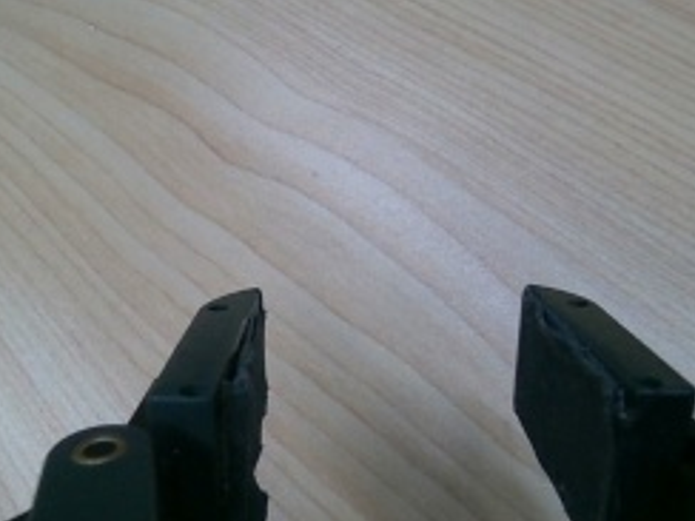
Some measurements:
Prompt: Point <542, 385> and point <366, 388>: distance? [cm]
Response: That's roughly 4.9 cm.

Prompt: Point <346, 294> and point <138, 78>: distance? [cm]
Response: That's roughly 9.2 cm.

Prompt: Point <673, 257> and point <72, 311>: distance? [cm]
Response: That's roughly 13.7 cm.

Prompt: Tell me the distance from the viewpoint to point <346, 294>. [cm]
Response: 13.9 cm, roughly.

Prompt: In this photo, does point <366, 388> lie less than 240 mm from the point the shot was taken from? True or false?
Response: true

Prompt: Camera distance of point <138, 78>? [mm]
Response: 177 mm from the camera.

